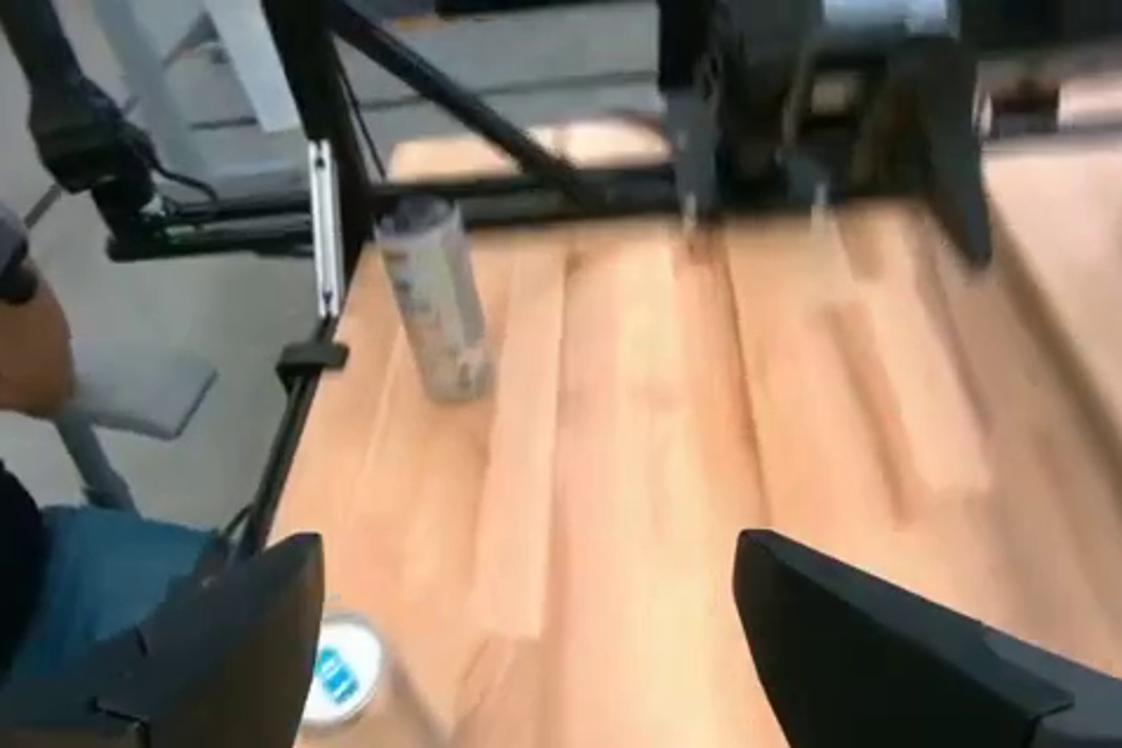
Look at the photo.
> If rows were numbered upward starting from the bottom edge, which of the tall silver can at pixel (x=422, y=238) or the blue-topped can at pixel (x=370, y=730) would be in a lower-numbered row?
the blue-topped can
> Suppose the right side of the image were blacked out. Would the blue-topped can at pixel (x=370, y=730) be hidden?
no
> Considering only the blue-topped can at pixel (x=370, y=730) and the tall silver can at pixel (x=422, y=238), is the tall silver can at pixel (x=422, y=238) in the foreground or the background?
the background
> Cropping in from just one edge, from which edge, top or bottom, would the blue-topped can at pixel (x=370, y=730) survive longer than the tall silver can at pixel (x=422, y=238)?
top
